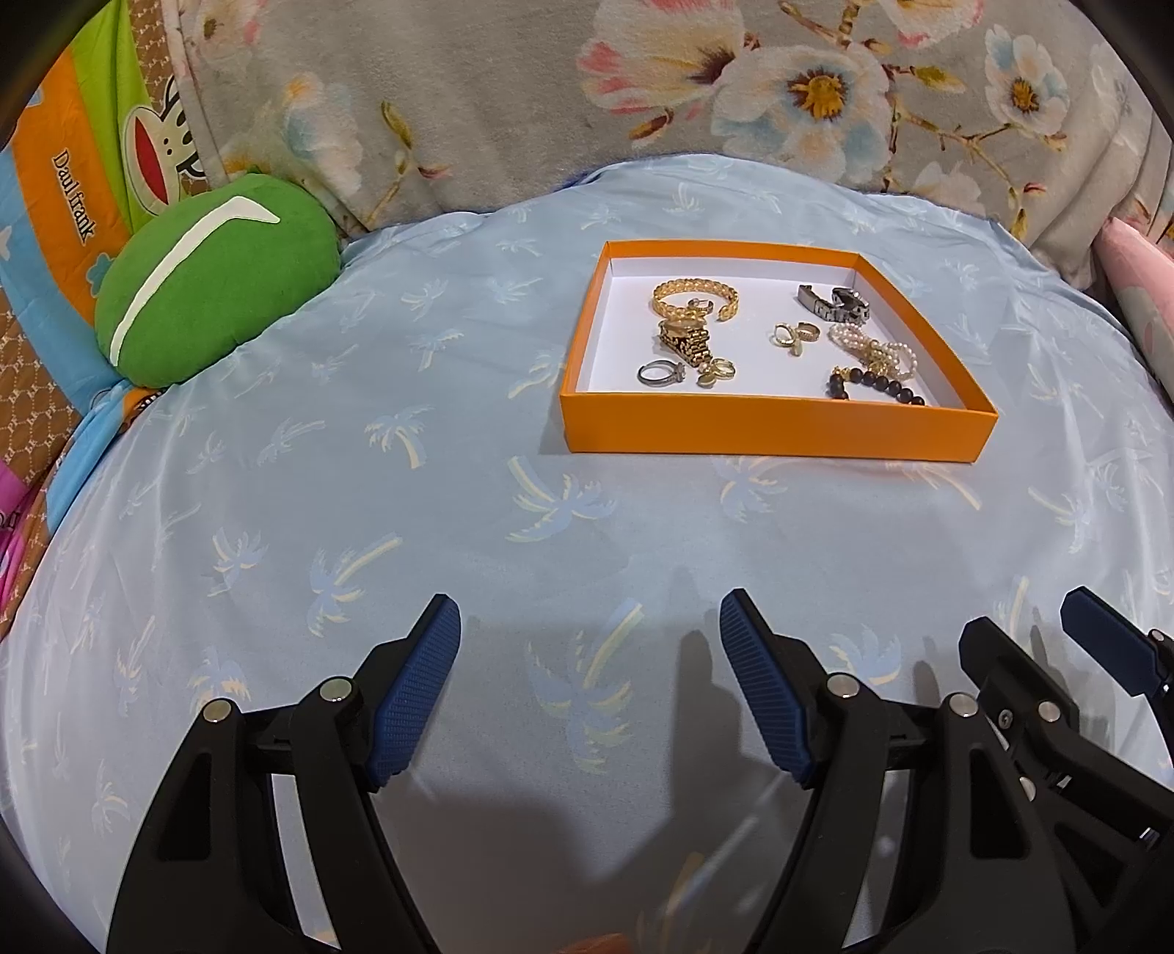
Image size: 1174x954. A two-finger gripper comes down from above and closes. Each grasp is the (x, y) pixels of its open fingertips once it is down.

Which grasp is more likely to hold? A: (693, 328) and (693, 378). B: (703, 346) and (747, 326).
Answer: A

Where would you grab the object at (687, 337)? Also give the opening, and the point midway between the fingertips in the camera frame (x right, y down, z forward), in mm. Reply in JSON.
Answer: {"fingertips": [[668, 360], [720, 339]], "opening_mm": 40, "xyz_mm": [60, -71, 239]}

